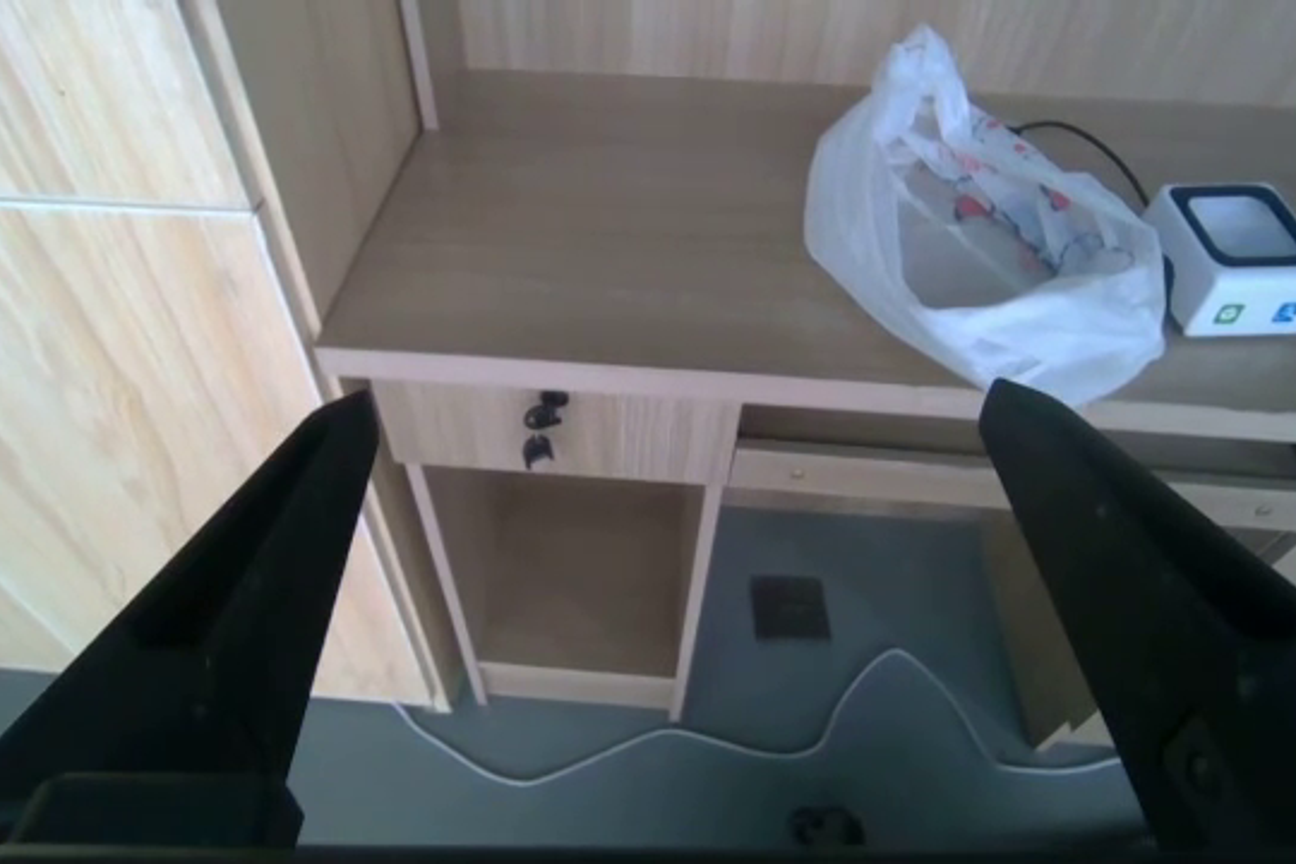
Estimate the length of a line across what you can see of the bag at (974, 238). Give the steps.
Actual size: about 25.9 cm
Endpoints: (841, 119), (1130, 378)
Size in the image = sqrt((1130 - 841)^2 + (378 - 119)^2) = 388 px
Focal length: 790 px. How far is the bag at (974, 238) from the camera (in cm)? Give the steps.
Distance from the camera = focal length * actual size / size in the image = 790 * 25.9 / 388 = 52.7 cm
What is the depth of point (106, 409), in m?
0.561
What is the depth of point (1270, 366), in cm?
51.5
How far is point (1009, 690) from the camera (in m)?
0.971
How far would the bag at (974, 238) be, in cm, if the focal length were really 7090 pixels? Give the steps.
Distance from the camera = focal length * actual size / size in the image = 7090 * 25.9 / 388 = 473.3 cm
